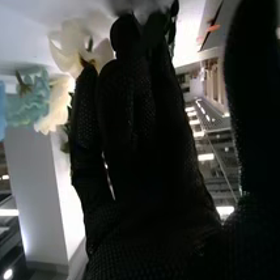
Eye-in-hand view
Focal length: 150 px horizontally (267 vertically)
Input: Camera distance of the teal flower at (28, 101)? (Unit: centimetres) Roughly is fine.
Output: 15 cm
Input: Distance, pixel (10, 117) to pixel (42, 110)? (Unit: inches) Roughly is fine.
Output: 1 in
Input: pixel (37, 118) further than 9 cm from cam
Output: Yes
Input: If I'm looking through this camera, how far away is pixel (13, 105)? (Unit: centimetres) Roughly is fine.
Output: 15 cm
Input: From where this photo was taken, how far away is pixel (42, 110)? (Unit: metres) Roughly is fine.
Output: 0.16 m
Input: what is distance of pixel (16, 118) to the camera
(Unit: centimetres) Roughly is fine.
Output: 15 cm
